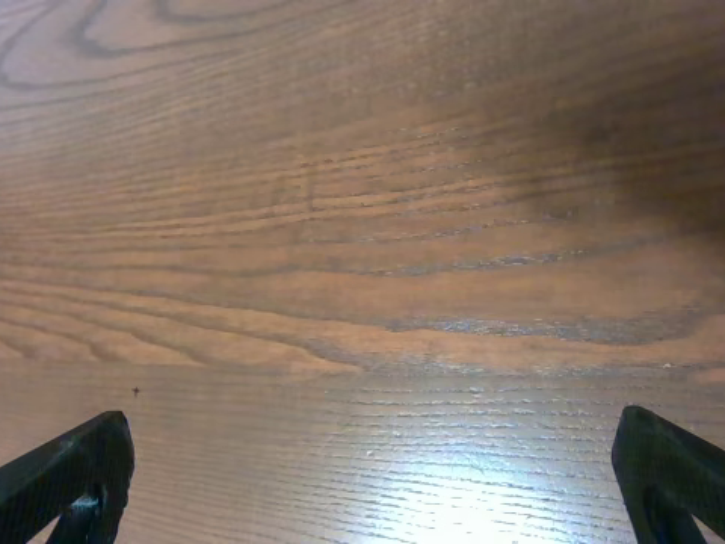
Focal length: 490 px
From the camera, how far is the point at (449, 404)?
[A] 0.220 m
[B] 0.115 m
A
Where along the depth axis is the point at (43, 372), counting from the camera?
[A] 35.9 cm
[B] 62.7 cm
A
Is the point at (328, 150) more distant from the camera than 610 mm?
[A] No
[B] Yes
A
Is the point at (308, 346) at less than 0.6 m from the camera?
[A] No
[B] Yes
B
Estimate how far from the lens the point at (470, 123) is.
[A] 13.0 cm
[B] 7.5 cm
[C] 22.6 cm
C
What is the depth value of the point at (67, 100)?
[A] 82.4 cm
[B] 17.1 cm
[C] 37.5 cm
C
